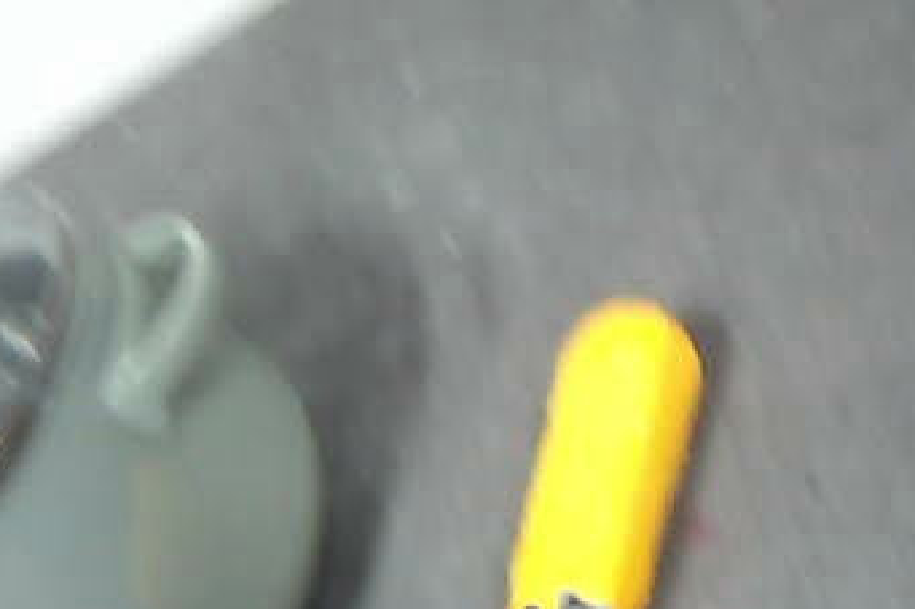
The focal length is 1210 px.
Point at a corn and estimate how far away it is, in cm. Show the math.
Position in the image: (607, 454)
Endpoints: (538, 449), (681, 483)
Span in pixels = √((681 − 538)² + (483 − 449)²) = 147 px
Real span ≈ 4.5 cm
Distance from the camera = focal length × real span / span in pixels = 1210 × 4.5 / 147 = 37.0 cm
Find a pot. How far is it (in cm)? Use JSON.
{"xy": [95, 540], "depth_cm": 33.7}
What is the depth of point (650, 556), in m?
0.352
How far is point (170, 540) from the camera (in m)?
0.356
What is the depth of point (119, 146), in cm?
73.2
